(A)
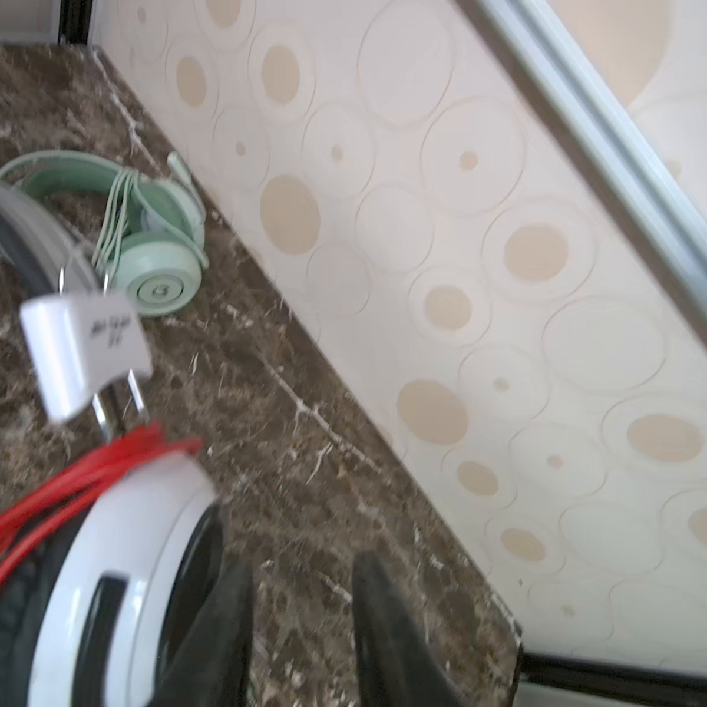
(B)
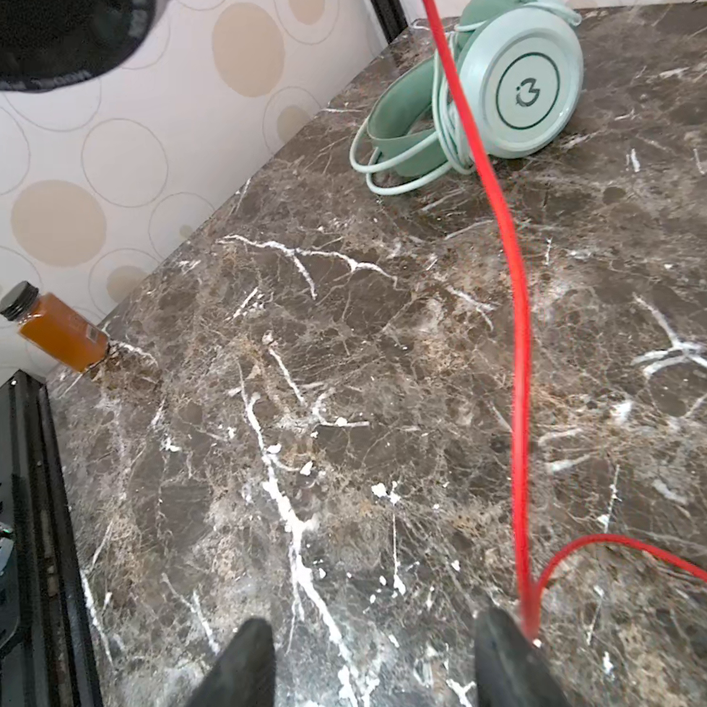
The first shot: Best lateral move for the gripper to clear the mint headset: right.
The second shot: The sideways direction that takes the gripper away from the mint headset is left.
